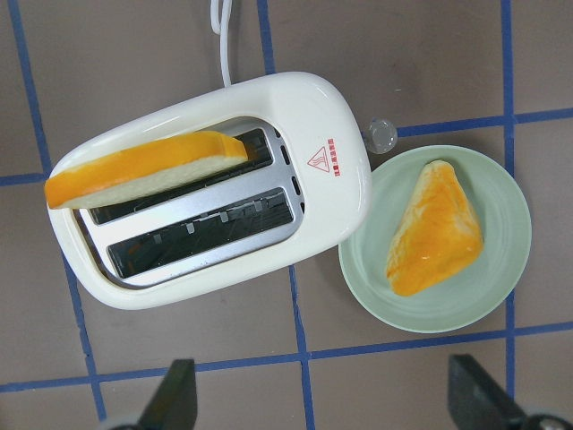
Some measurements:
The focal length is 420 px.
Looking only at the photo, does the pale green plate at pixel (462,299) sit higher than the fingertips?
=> Yes.
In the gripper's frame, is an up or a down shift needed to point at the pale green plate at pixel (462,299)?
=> Down.
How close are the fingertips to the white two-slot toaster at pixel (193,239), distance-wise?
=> 17.5 cm.
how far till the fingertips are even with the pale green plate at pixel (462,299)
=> 29.0 cm.
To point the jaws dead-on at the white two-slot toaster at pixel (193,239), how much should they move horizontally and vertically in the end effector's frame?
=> 8.3 cm to the left, 2.3 cm up.
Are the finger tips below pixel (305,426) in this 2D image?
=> No.
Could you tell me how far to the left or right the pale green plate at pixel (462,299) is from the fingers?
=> 17.7 cm to the right.
